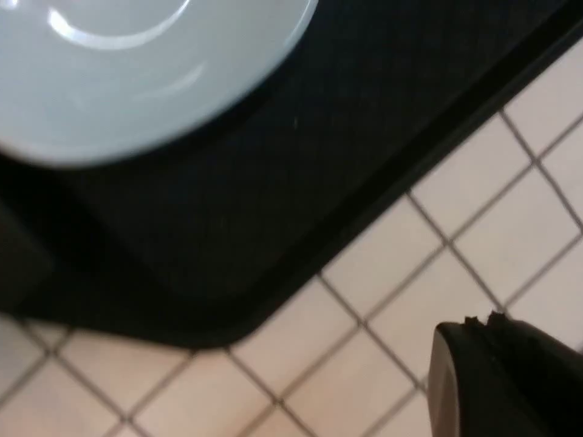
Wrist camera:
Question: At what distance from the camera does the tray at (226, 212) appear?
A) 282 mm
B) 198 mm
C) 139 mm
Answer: B

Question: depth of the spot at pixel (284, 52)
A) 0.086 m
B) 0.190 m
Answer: B

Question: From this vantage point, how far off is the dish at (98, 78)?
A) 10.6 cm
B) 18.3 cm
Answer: B

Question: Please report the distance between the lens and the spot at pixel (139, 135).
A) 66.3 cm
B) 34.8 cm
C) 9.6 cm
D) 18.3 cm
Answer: D

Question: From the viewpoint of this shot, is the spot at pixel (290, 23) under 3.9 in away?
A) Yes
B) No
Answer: B

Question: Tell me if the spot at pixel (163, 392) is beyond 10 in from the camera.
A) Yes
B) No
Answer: B

